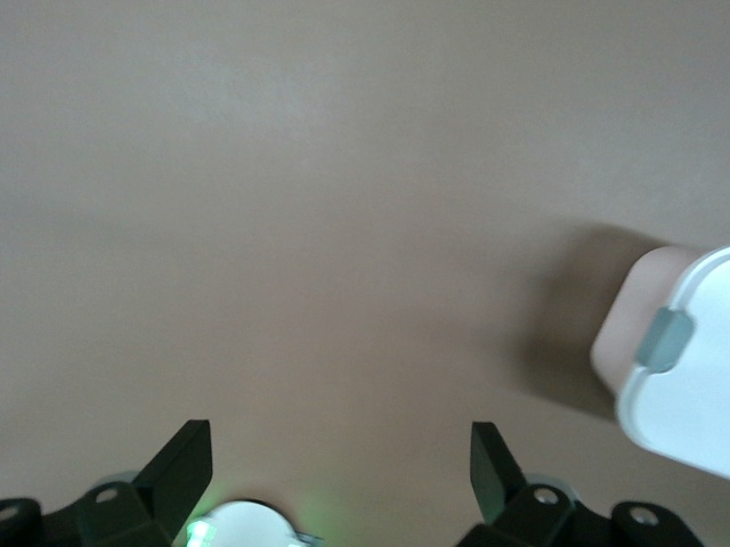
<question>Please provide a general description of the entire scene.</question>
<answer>The photo shows a mostly bare, plain greyish-beige surface, with two black gripper fingers reaching in from the bottom edge. A pale container with a white lid and a grey-blue clip is partly visible at the right, casting a dark shadow to its left. Between the fingers, at the bottom edge, there is a rounded white object with a green glow.</answer>
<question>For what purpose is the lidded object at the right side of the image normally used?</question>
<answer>It is normally used for storing items, such as food, under a closed lid.</answer>
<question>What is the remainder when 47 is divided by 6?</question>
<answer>The remainder is 5.</answer>
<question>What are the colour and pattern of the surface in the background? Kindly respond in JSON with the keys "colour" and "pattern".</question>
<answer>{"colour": "greyish beige", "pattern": "plain"}</answer>
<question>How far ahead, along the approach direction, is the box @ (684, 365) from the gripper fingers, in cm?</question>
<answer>27.8cm</answer>
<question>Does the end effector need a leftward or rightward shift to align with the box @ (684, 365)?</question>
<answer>Right</answer>
